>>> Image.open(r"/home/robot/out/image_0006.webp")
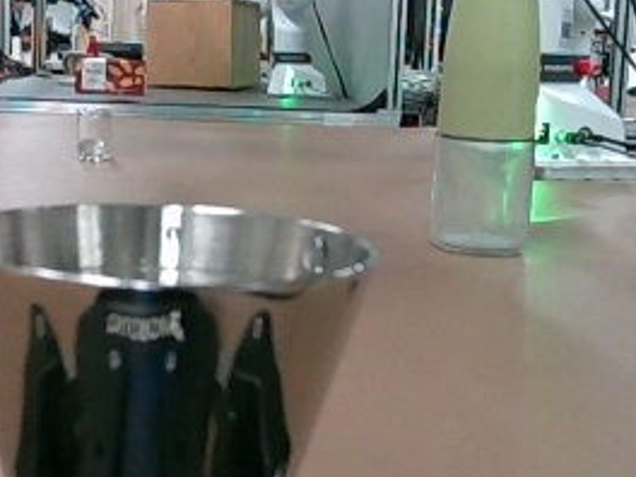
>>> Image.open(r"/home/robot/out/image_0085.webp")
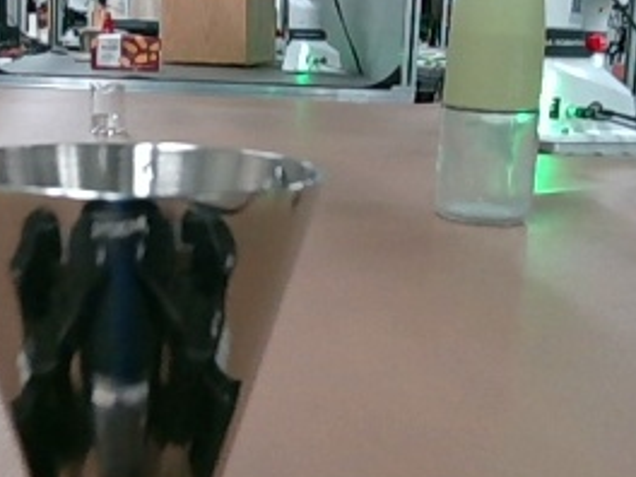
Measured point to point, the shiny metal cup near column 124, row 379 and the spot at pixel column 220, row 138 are 102 centimetres apart.
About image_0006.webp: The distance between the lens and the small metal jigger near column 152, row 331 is 8 centimetres.
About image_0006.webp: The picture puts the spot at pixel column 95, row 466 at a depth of 9 centimetres.
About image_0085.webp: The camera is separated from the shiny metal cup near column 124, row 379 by 13 centimetres.
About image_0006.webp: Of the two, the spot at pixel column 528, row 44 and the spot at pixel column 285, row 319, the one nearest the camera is the spot at pixel column 285, row 319.
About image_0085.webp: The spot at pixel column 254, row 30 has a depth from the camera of 333 centimetres.
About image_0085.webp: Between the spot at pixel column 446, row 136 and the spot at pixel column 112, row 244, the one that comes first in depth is the spot at pixel column 112, row 244.
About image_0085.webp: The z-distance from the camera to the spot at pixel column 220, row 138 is 114 centimetres.
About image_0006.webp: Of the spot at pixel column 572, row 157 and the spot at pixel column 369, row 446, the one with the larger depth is the spot at pixel column 572, row 157.
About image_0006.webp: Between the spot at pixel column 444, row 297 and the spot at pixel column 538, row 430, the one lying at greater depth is the spot at pixel column 444, row 297.
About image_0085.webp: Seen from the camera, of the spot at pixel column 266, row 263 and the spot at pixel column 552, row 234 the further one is the spot at pixel column 552, row 234.
